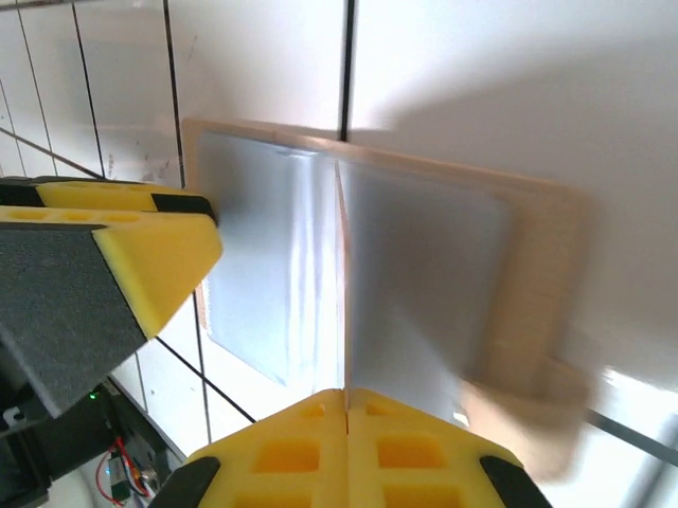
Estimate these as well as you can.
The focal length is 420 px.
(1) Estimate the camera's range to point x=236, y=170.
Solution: Roughly 16.1cm
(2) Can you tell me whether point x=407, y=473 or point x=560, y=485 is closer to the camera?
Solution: Point x=407, y=473
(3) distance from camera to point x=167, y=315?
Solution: Roughly 12.3cm
